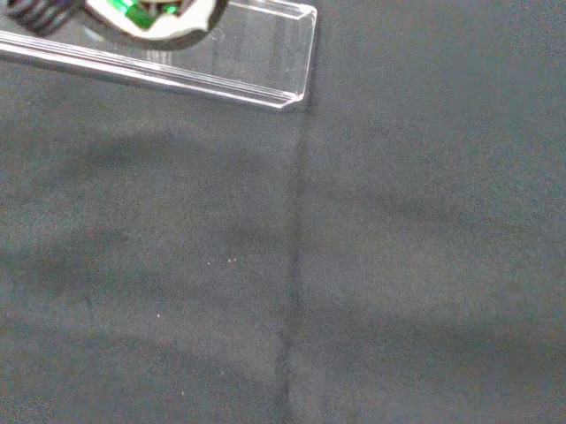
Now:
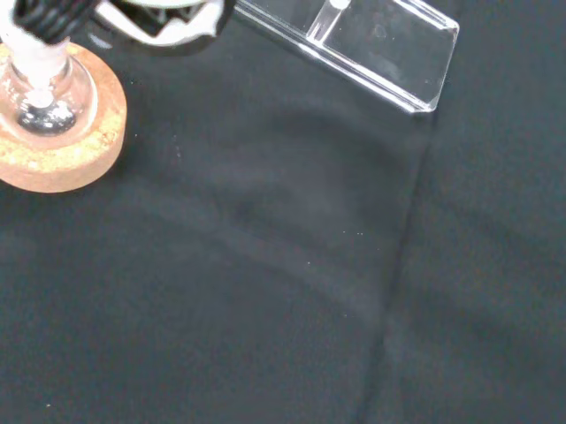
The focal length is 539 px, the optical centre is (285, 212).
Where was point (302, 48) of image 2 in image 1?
[121, 72]
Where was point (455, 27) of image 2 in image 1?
[313, 12]
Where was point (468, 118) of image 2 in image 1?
[350, 96]
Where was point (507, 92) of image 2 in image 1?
[392, 59]
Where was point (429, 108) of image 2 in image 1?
[297, 96]
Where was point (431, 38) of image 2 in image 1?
[283, 28]
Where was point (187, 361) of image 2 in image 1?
out of view
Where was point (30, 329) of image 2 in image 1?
out of view
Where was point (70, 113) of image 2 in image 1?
out of view
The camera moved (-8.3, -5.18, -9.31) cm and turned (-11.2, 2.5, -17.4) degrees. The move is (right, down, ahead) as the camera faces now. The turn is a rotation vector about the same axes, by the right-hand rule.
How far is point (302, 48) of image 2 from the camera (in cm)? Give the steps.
Same point in image 1: (121, 72)
Lens distortion: small
With the camera's turn undone = (121, 72) rotated by (11.2, -2.5, 17.4) degrees = (152, -102)
Parallax in x = 152 - 302 = -150 px
Pixels from centre = 152 - 285 = -133 px
Depth = (focal length · move right - pixels from centre · move ahead) / parallax = (539 · (-8.3) - (-133) · (-9.31)) / (-150) = (-4473.7 - 1238.23) / (-150) = -5711.93 / (-150) = 38.1 cm
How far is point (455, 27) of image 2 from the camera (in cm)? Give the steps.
Same point in image 1: (313, 12)
Lens distortion: small
With the camera's turn undone = (313, 12) rotated by (11.2, -2.5, 17.4) degrees = (372, -100)
Parallax in y = -100 - 27 = -127 px
Pixels from centre = -100 - 212 = -312 px
Depth = (focal length · move down - pixels from centre · move ahead) / parallax = (539 · (-5.18) - (-312) · (-9.31)) / (-127) = (-2792.02 - 2904.72) / (-127) = -5696.74 / (-127) = 44.9 cm
